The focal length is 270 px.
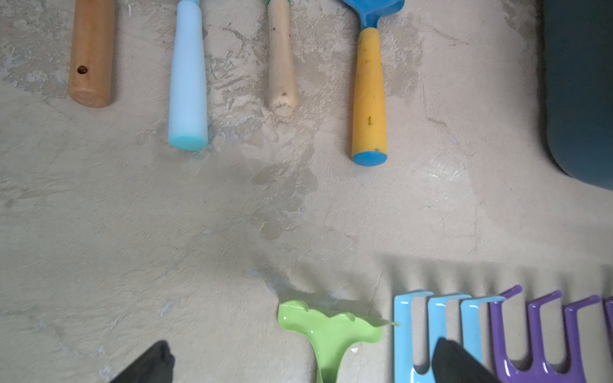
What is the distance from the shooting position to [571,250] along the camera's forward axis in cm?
21.5

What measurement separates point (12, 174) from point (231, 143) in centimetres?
14.7

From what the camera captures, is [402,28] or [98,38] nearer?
[98,38]

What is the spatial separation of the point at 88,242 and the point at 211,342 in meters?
0.104

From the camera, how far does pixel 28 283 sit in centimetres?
17.1

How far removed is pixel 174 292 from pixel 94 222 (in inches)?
2.81

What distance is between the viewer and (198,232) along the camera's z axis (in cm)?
18.8

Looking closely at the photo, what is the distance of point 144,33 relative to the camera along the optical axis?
21.7 cm

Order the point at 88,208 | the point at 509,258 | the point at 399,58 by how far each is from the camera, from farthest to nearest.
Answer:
the point at 399,58
the point at 509,258
the point at 88,208

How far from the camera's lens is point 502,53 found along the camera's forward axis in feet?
0.822

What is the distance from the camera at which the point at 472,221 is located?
211 millimetres

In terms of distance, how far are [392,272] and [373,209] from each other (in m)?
0.046

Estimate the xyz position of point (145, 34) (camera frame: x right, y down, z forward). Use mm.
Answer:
(-126, -115, 217)

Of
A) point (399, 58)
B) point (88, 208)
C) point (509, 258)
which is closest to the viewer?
point (88, 208)

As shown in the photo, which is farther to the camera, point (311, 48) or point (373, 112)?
point (311, 48)

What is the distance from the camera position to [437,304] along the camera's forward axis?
19.1 centimetres

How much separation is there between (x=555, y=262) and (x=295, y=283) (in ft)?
0.688

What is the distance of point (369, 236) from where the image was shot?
0.651 feet

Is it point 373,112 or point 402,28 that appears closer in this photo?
point 373,112

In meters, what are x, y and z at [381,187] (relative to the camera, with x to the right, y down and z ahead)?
(0.058, -0.002, 0.209)

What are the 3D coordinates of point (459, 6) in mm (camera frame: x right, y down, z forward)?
(144, -161, 257)

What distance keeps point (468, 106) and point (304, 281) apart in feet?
0.647

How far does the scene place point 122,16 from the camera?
0.218 metres
